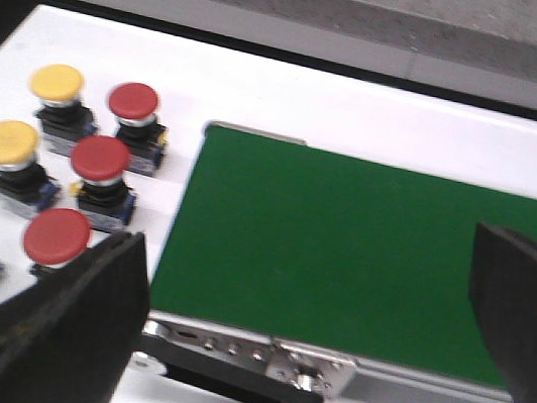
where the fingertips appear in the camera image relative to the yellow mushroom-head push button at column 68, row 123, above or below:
below
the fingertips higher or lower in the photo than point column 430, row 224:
lower
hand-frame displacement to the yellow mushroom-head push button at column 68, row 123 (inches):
left: 7.4; down: 1.9; forward: 11.3
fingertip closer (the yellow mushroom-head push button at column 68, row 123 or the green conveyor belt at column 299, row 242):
green conveyor belt
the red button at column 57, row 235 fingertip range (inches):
9.3
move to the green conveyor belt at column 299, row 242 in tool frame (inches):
left: 0.2; down: 4.1; forward: 7.6
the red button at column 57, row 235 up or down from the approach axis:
down
